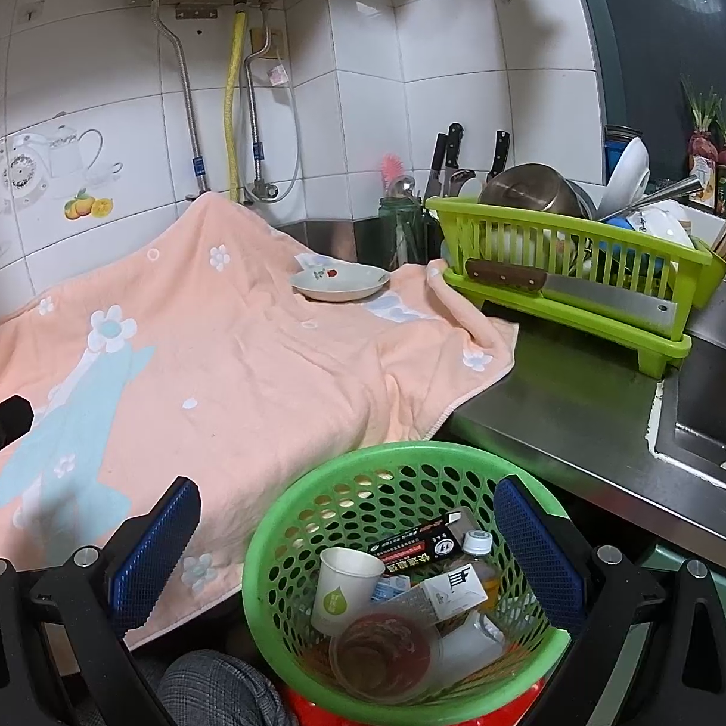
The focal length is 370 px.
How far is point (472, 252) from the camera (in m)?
0.490
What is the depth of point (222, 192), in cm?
67.9
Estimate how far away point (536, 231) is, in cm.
39.8
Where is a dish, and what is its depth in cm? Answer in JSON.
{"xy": [350, 276], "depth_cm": 71.0}
